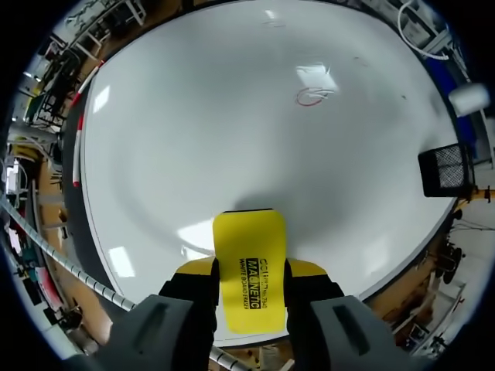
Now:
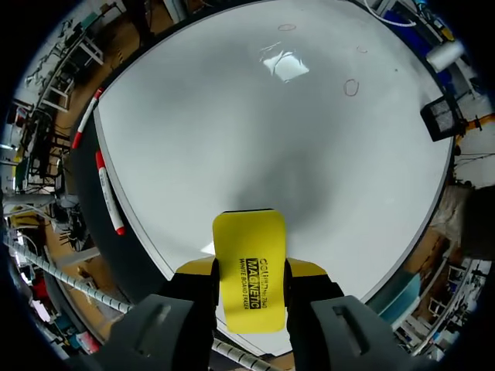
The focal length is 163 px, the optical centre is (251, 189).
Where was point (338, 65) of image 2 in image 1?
[308, 69]
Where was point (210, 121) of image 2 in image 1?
[144, 112]
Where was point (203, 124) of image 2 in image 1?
[139, 114]
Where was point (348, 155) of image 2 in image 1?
[259, 176]
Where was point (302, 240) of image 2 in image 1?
[177, 247]
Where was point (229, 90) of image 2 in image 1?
[170, 84]
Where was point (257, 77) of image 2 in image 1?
[199, 74]
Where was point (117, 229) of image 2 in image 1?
[74, 182]
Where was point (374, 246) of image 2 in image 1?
hidden
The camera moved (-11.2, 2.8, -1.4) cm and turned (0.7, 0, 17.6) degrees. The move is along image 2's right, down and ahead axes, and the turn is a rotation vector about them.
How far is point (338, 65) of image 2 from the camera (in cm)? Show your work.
Same point in image 1: (308, 69)
Lens distortion: too large to triangulate
Depth by eye: about 17.2 cm
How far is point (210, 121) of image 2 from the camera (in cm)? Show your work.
Same point in image 1: (144, 112)
Lens distortion: too large to triangulate
Depth by eye: about 17.3 cm
